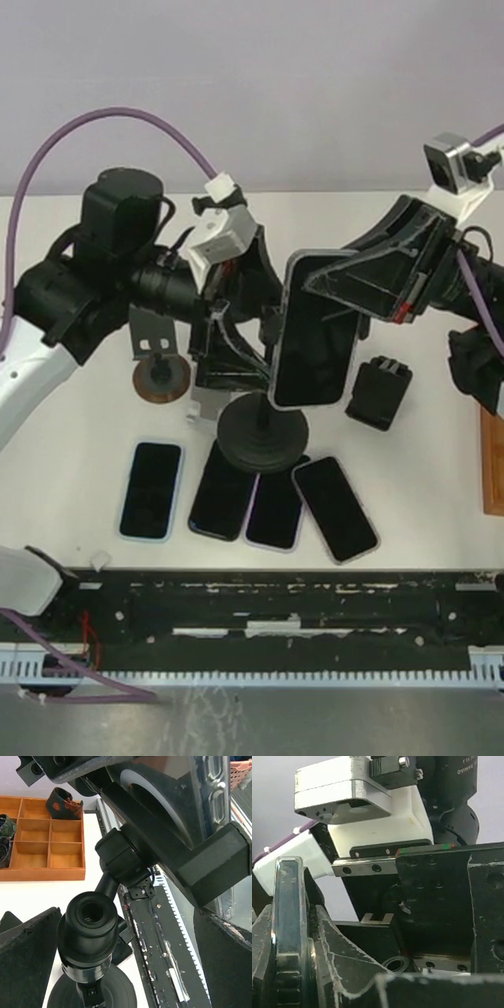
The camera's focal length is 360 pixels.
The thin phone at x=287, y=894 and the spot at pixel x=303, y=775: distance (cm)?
roughly 8.9 cm
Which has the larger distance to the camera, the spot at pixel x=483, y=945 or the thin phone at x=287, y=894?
the spot at pixel x=483, y=945
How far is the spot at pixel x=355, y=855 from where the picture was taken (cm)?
roughly 22.2 cm
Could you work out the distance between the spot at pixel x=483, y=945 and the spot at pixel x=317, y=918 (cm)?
roughly 9.3 cm
